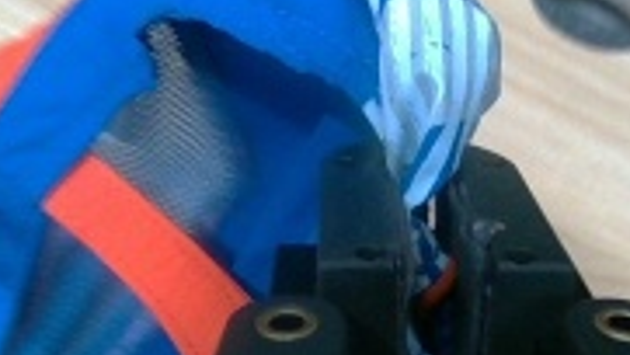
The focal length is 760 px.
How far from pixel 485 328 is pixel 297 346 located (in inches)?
0.92

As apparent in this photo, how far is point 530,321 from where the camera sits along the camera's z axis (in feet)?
0.261

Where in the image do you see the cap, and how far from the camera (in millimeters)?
(33, 332), 173 millimeters

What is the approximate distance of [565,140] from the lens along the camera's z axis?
239 mm

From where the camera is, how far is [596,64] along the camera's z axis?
0.257m

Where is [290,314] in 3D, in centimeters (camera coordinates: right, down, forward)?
(-0.2, 1.3, 7.4)

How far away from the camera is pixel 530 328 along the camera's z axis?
0.261ft

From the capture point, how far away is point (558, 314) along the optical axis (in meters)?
0.078

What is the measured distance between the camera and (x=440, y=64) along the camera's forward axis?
10.4 centimetres

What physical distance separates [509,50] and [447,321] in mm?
184

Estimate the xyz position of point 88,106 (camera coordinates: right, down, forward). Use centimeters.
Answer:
(-4.3, -1.4, 14.4)

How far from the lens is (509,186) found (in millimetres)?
97

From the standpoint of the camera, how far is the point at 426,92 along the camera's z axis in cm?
10.3
